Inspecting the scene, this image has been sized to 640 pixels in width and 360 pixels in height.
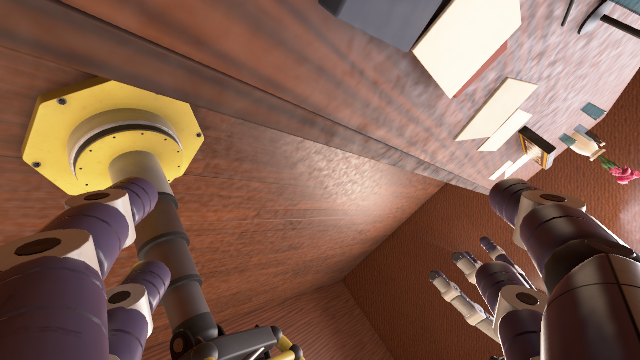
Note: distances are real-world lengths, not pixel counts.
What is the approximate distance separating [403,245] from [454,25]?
16.217ft

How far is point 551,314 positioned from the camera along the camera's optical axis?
0.08 m

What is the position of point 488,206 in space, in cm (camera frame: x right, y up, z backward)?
(245.5, -38.6, -437.8)

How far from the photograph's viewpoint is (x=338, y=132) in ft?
1.80

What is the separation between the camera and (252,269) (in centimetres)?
292.2

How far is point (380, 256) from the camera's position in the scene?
5290 millimetres

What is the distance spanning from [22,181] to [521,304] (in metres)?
1.52

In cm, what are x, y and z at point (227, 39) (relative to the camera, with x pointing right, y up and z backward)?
(-9.7, 14.7, -31.5)

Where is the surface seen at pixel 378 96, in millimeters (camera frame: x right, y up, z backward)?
(106, 152, -546)

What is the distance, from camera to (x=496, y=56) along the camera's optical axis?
0.63 m

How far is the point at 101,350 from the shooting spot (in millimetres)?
71

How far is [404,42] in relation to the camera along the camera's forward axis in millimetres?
414

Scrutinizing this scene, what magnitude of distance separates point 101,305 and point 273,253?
294.2 cm

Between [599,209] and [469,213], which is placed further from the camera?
[469,213]

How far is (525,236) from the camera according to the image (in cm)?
13.7

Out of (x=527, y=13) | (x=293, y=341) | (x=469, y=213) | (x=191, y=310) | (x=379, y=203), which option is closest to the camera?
(x=527, y=13)

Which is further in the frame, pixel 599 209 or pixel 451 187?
pixel 451 187

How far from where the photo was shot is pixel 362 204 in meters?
3.32

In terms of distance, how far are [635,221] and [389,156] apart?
4.47m

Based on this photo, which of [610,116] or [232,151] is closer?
[232,151]

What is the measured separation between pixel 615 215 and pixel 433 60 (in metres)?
4.60

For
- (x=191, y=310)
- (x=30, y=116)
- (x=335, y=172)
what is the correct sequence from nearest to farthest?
(x=191, y=310) < (x=30, y=116) < (x=335, y=172)

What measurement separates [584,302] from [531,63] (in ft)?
3.29
